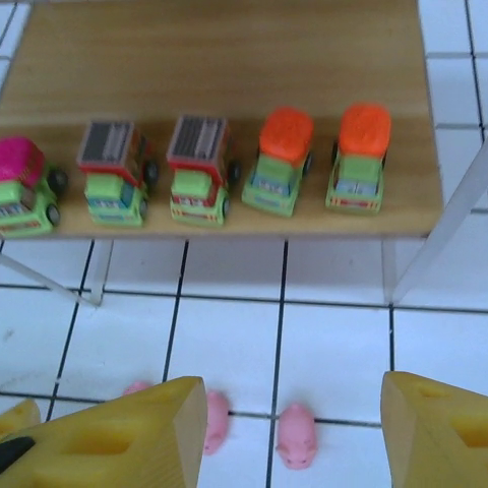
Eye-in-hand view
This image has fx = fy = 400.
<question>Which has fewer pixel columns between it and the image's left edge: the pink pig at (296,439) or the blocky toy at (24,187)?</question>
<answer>the blocky toy</answer>
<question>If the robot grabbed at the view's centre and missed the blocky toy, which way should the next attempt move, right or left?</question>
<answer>left</answer>
